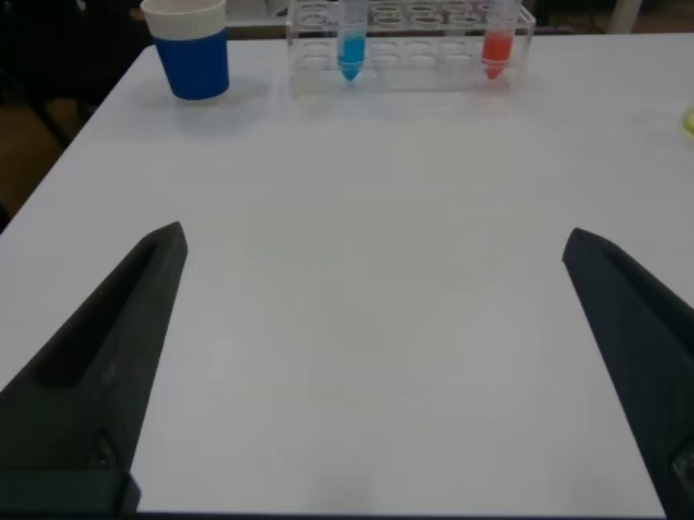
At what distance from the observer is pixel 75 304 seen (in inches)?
11.59

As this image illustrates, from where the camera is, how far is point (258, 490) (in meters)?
0.217

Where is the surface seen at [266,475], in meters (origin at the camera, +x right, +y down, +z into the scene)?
(-0.037, 0.100, 0.222)

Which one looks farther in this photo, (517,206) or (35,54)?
(35,54)

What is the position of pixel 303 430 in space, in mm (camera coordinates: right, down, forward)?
(-22, 84, 238)

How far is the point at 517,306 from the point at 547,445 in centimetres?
8.8

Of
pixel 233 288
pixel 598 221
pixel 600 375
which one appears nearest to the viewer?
pixel 600 375

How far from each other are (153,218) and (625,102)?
0.462 metres

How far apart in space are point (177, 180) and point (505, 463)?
31.2cm

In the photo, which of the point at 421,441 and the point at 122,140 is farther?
the point at 122,140

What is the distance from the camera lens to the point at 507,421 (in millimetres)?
243

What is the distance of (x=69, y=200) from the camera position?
0.371 m

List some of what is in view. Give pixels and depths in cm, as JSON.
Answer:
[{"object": "blue tube", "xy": [352, 35], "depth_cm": 47.8}]

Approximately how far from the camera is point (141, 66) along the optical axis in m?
0.556

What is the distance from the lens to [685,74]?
53.7 cm

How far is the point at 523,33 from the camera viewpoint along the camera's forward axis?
494 millimetres

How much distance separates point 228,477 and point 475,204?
25.5 cm

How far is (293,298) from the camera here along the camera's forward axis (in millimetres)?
300
